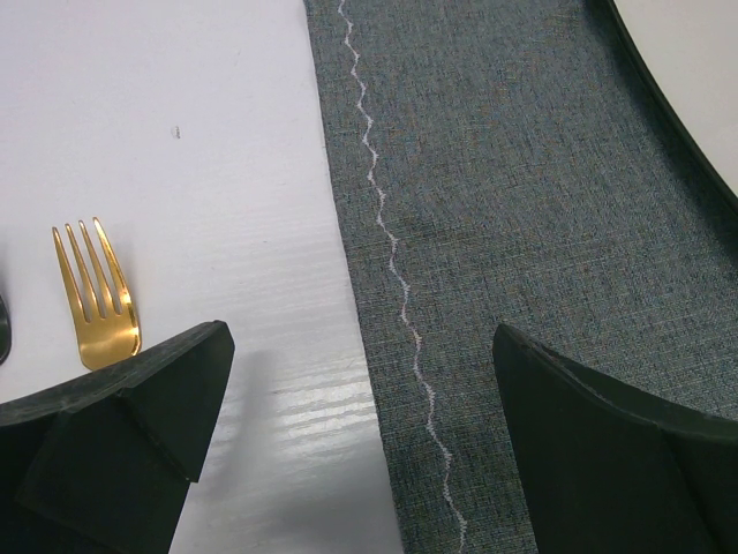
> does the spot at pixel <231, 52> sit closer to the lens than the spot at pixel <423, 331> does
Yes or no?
No.
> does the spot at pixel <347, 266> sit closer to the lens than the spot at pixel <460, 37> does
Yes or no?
Yes.
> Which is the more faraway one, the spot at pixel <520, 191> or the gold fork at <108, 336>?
The spot at pixel <520, 191>.
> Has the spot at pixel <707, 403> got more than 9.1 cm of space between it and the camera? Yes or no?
Yes.
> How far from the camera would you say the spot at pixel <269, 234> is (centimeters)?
About 19.6 cm.
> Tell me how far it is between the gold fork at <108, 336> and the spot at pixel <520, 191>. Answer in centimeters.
About 18.4 cm.
